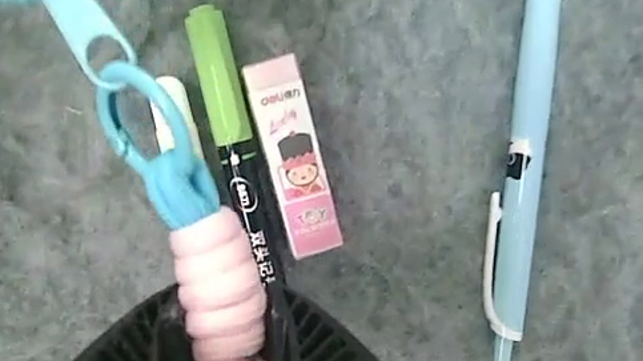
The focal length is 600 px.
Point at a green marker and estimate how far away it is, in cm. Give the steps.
Pixel: (224, 92)
Endpoints: (218, 150), (255, 139)
Size in the image = √((255 - 218)² + (150 - 139)²) = 39 px
Physical size ≈ 1.2 cm
Depth = focal length × physical size / size in the image = 600 × 1.2 / 39 = 18.5 cm
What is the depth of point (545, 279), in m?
0.209
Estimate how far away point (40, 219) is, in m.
0.186
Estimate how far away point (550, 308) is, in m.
0.210
